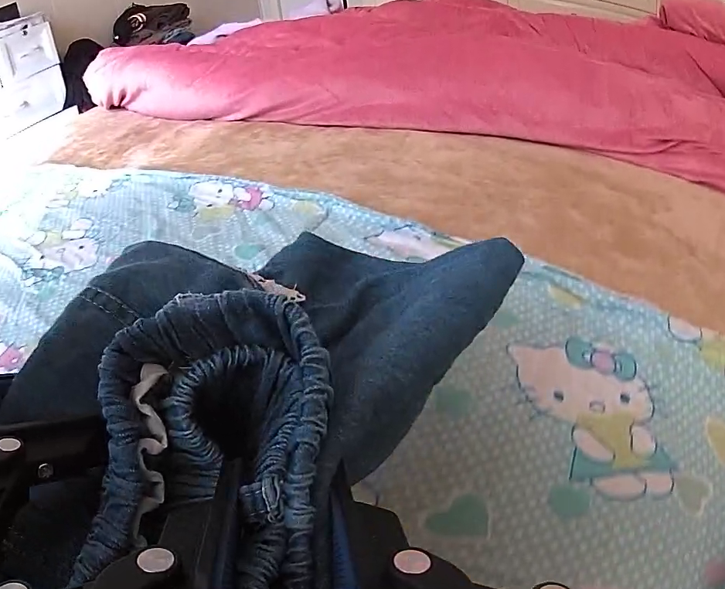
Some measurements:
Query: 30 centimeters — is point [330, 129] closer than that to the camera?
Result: no
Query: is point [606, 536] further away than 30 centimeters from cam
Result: no
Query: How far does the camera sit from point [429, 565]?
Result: around 7.2 centimeters
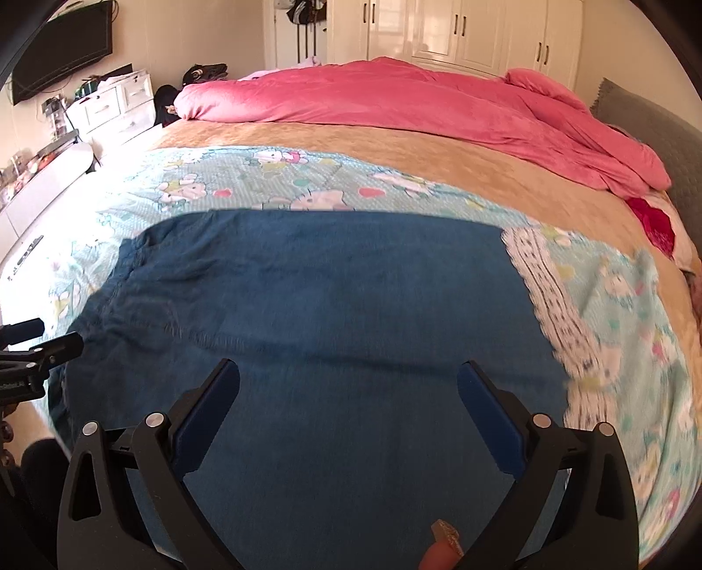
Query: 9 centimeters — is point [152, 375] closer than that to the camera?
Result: no
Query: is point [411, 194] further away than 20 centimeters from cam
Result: yes
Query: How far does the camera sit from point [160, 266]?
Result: around 23.4 centimeters
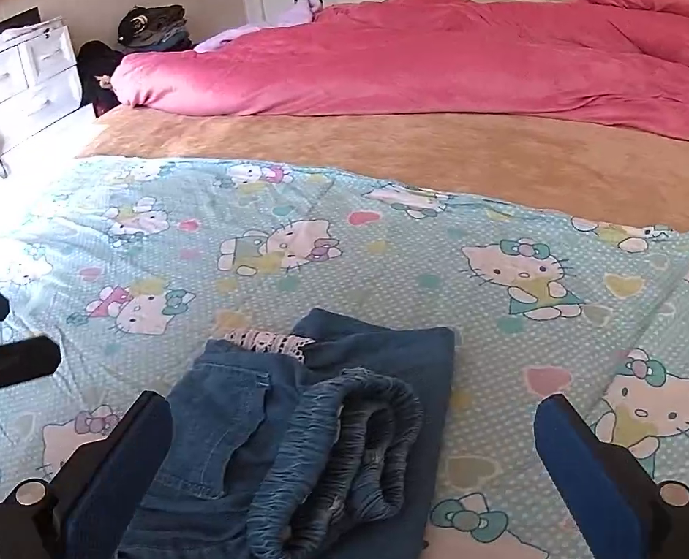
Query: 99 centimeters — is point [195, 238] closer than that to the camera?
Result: yes
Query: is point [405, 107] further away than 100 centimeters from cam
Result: no
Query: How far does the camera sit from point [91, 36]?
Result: around 185.4 centimeters
